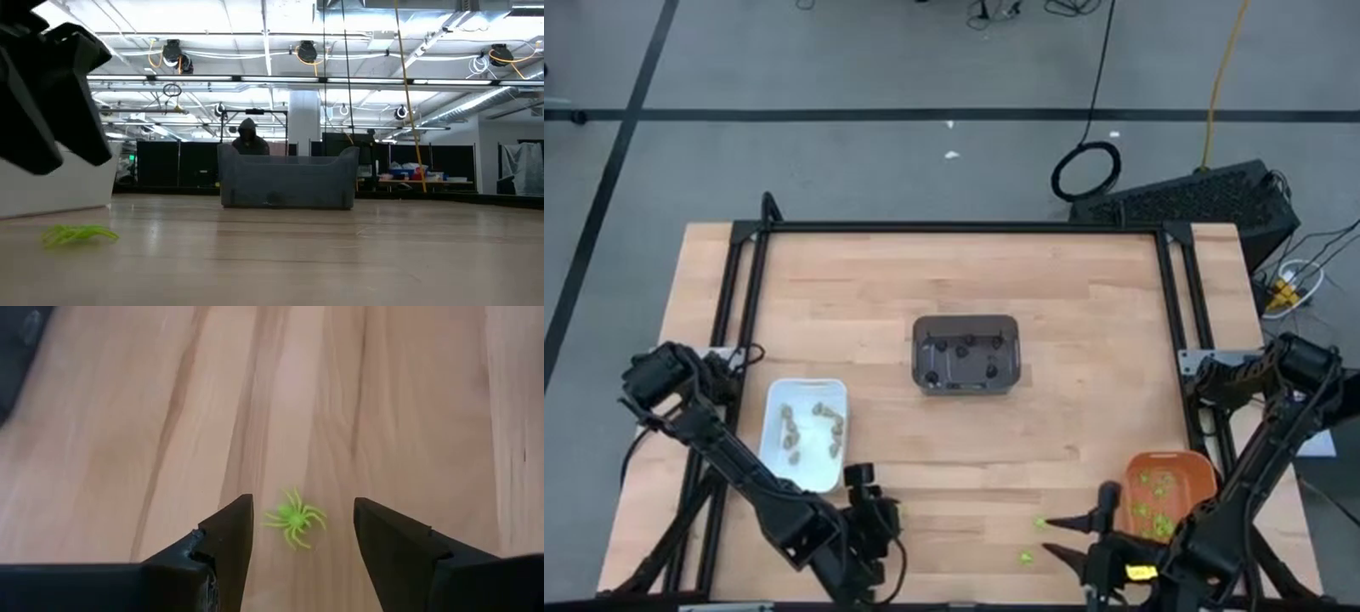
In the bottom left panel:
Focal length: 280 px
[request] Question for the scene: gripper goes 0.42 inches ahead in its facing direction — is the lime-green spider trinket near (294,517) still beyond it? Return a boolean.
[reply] true
